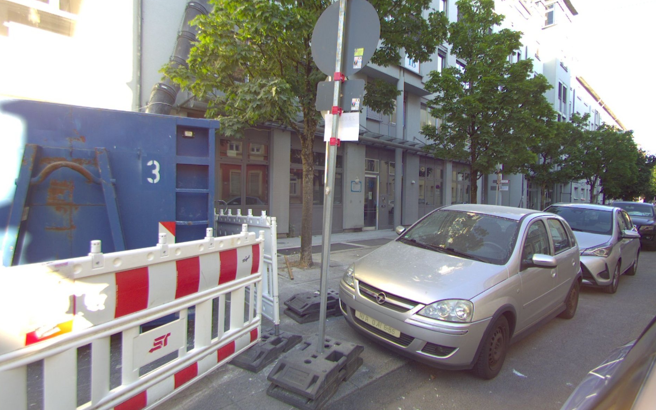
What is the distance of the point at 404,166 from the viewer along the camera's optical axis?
1621cm

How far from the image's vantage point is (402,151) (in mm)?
16085

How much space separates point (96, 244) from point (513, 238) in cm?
403

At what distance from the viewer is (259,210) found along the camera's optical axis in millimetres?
10861

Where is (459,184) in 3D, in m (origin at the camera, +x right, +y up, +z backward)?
(8.61, 1.32, -22.87)

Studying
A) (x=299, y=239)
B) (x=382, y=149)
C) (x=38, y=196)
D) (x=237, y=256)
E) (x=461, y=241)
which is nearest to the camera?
(x=38, y=196)

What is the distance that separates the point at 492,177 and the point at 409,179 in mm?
12319

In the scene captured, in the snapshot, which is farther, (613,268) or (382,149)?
(382,149)

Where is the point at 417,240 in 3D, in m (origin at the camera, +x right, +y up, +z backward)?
(1.06, -0.41, -4.11)

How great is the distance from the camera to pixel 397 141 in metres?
13.7

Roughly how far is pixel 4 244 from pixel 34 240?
0.19 meters

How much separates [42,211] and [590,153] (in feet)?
100

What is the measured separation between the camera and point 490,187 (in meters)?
25.5

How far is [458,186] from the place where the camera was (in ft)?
65.3

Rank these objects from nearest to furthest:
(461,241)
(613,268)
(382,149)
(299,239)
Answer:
1. (461,241)
2. (613,268)
3. (299,239)
4. (382,149)

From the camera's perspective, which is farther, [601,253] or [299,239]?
[299,239]

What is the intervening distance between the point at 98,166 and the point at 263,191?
808 centimetres

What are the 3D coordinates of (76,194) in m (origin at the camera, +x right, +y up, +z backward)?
(-2.13, 0.08, -2.90)

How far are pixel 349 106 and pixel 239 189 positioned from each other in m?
8.12

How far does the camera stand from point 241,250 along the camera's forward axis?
28.6 feet

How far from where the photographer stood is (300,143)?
39.2 ft

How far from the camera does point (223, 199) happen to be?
9968 millimetres
